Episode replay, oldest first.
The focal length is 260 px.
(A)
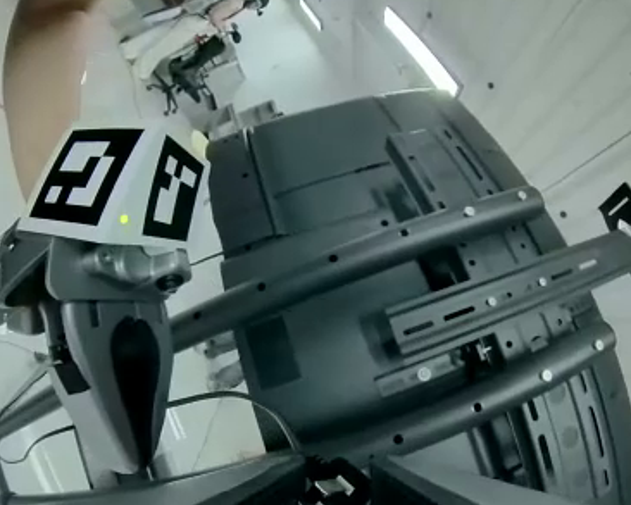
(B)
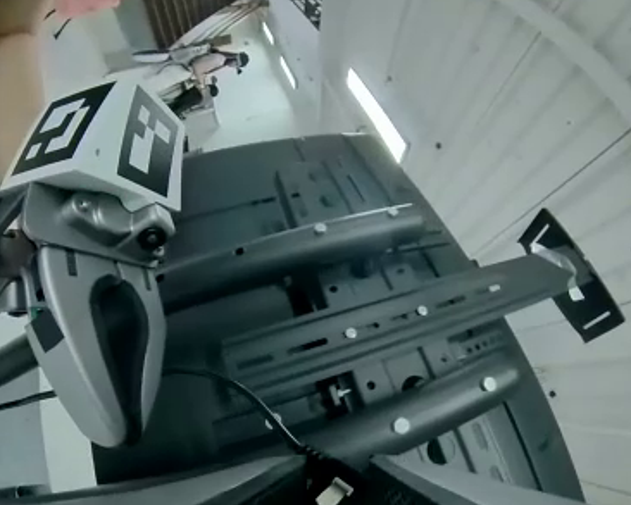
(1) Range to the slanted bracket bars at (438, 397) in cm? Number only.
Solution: 18.7
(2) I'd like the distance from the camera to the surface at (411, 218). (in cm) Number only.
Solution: 32.7
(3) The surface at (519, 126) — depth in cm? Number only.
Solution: 140.8
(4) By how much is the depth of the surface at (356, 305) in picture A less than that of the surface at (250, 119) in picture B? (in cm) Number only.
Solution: 498.2
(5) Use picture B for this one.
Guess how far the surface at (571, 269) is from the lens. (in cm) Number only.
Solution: 31.9
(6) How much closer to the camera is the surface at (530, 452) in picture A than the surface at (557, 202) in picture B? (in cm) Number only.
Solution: 105.0
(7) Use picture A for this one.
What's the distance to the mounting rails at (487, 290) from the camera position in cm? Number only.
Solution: 31.1
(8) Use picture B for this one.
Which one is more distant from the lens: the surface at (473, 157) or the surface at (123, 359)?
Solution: surface at (473, 157)
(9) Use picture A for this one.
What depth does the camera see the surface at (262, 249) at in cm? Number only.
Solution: 47.0
